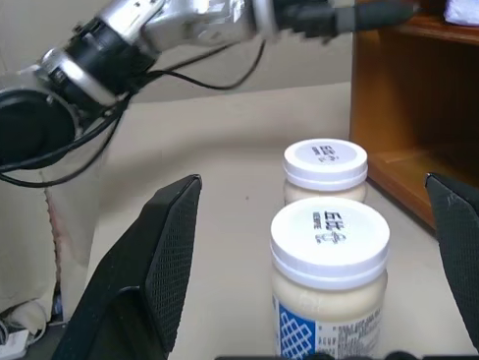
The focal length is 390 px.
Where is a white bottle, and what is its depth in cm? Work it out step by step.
Position in the image: (330, 241)
Edge pixels: (272, 278), (387, 278)
Span in the image = 387 − 272 = 115 px
Real span ≈ 5.3 cm
Distance from the camera = focal length × real span / span in the image = 390 × 5.3 / 115 = 18.0 cm
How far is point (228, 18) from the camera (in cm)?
31.1
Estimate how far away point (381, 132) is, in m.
0.41
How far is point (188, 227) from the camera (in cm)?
9.8
